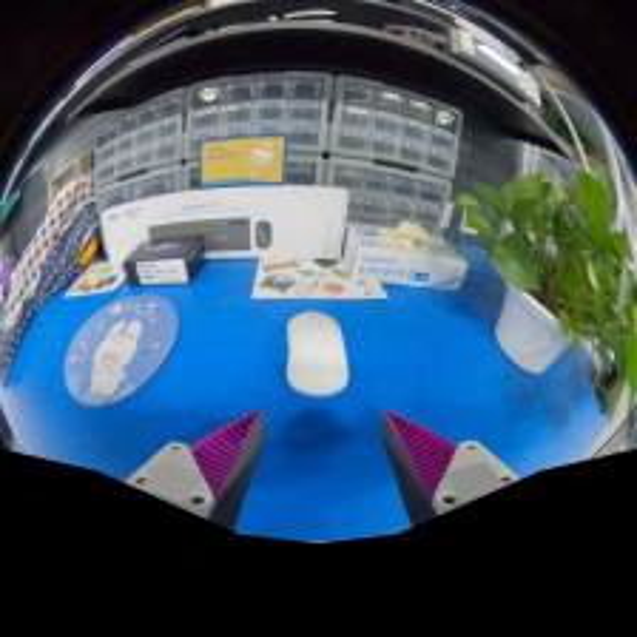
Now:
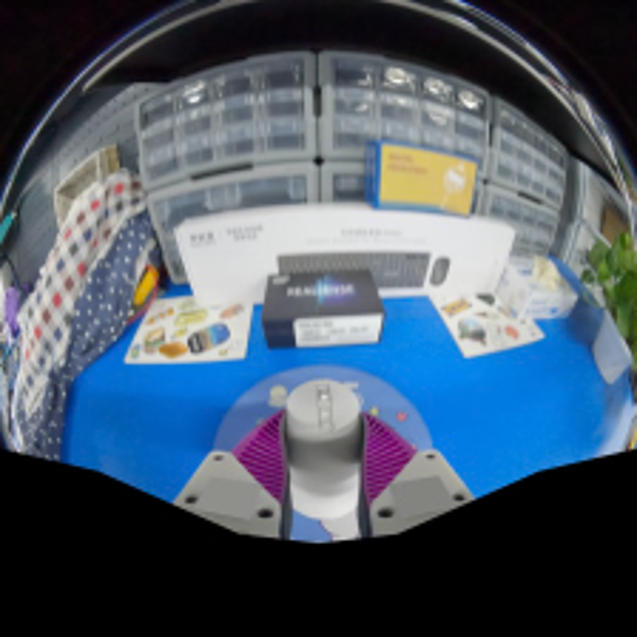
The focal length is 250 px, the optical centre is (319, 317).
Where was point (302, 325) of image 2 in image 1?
[141, 266]
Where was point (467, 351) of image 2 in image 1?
[257, 294]
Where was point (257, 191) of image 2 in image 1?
[149, 186]
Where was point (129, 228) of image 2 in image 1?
[83, 212]
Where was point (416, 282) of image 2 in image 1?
[243, 245]
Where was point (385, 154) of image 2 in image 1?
[205, 149]
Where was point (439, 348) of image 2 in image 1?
[234, 290]
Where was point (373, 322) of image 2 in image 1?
[179, 265]
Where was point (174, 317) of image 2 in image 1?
[98, 272]
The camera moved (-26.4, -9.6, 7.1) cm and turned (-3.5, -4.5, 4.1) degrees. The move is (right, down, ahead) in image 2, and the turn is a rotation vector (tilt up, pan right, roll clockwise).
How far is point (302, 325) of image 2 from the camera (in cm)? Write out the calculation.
Same point in image 1: (141, 266)
Lens distortion: too large to triangulate
Depth by eye ≈ 28.3 cm
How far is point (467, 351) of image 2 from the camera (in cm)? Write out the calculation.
Same point in image 1: (257, 294)
Lens distortion: too large to triangulate
Depth by eye ≈ 29.3 cm
